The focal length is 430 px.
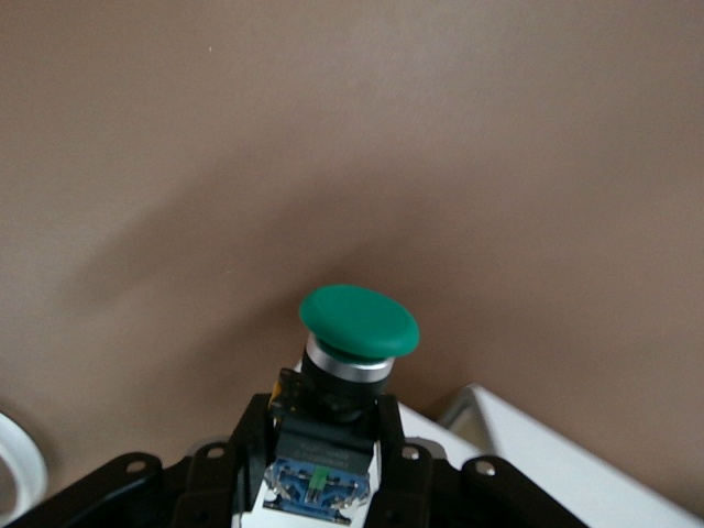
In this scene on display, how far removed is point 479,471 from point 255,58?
0.297 metres

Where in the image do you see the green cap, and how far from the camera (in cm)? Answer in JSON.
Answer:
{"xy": [360, 319], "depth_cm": 13.8}

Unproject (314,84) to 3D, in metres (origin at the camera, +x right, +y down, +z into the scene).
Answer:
(-0.029, -0.130, 0.305)

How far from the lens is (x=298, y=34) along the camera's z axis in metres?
0.295

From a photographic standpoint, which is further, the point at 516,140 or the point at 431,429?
the point at 516,140

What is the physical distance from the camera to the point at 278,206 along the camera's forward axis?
13.14 inches

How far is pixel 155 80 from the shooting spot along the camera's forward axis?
1.017 feet

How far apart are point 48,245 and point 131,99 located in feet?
0.478

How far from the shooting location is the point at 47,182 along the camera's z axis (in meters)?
0.337

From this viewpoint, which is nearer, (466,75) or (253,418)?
(253,418)

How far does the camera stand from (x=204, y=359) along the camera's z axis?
1.245 ft

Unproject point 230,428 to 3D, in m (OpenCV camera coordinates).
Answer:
(-0.118, 0.154, 0.402)

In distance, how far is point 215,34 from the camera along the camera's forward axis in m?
0.298

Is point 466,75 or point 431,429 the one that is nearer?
point 431,429

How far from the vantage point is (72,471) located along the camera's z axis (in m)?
0.427

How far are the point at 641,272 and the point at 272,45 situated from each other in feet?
1.079

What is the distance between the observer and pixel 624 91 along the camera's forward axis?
0.295 meters

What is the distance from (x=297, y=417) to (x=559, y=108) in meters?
0.282
